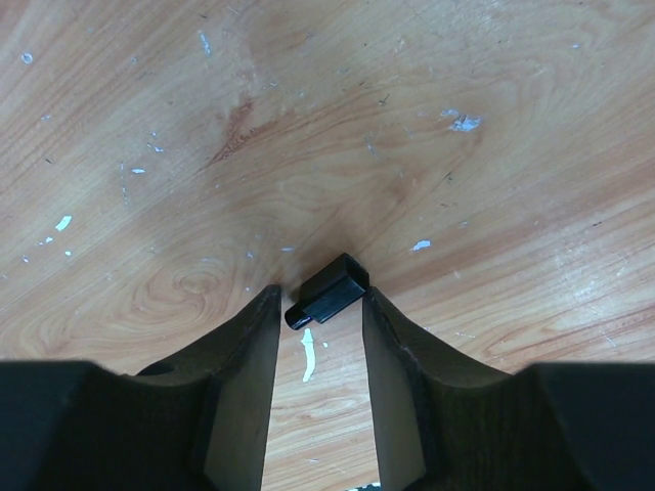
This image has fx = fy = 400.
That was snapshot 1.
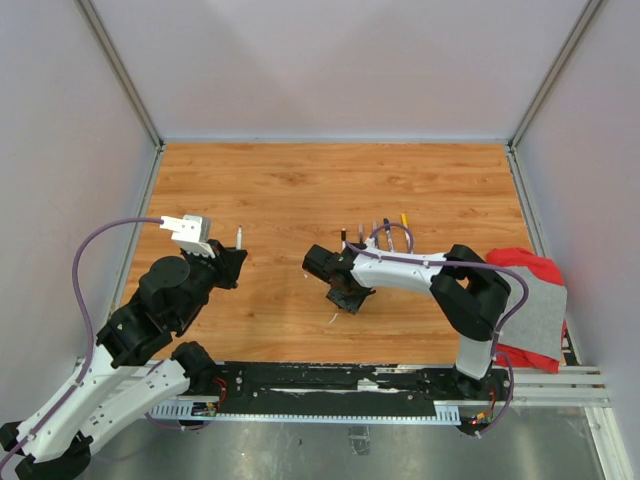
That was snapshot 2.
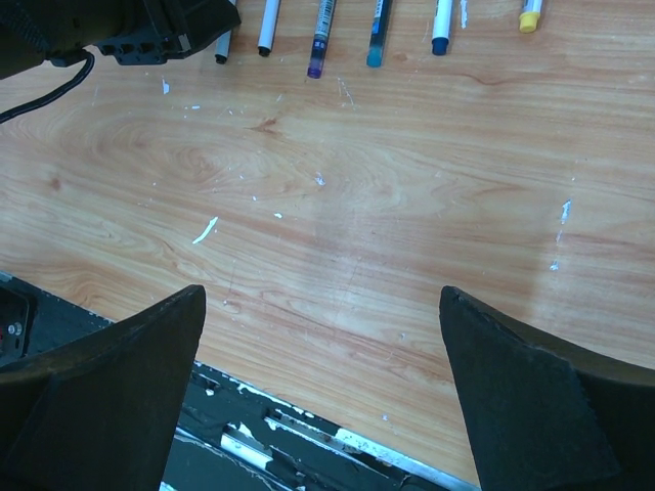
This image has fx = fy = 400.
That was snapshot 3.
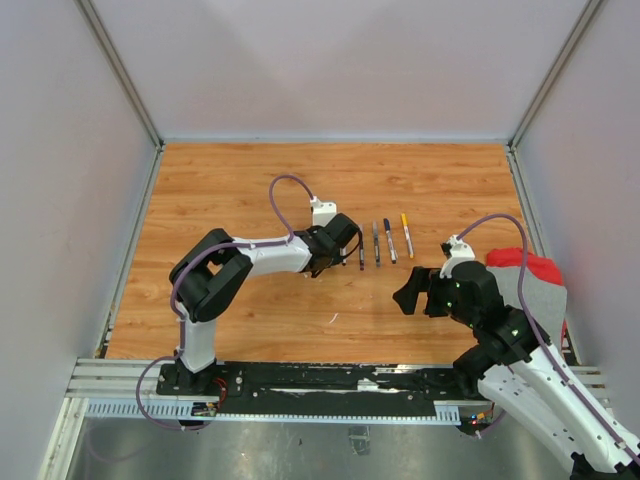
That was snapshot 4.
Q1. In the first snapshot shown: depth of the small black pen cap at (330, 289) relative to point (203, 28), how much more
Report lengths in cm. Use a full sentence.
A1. Compared with point (203, 28), the small black pen cap at (330, 289) is farther from the lens by 3.3 centimetres.

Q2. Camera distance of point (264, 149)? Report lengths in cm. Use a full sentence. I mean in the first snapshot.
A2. The range from the camera to point (264, 149) is 12.1 centimetres.

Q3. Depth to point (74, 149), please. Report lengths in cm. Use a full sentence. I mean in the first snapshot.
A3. As far as I can tell, point (74, 149) is 12.3 centimetres from the camera.

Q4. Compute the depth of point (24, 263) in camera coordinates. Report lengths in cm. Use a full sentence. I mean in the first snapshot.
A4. The range from the camera to point (24, 263) is 15.0 centimetres.

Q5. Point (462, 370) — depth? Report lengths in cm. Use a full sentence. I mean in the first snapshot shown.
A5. The distance from the camera to point (462, 370) is 7.3 centimetres.

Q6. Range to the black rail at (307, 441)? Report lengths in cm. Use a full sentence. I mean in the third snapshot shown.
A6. The distance between the lens and the black rail at (307, 441) is 29.7 centimetres.

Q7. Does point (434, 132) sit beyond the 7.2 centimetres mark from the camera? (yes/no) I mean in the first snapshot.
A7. Yes

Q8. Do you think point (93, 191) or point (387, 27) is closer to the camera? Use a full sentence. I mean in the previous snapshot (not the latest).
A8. Comparing how far point (93, 191) and point (387, 27) are from the camera, the nearer is point (387, 27).

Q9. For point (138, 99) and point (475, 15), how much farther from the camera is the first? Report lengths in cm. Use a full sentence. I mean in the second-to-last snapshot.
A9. Along the optical axis, point (138, 99) is offset behind point (475, 15) by 11.9 centimetres.

